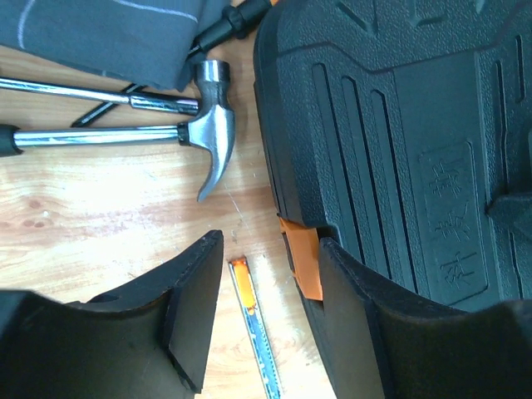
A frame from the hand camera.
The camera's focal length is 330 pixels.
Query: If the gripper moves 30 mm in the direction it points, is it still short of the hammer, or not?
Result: Yes.
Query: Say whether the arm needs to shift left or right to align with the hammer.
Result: Hmm, left.
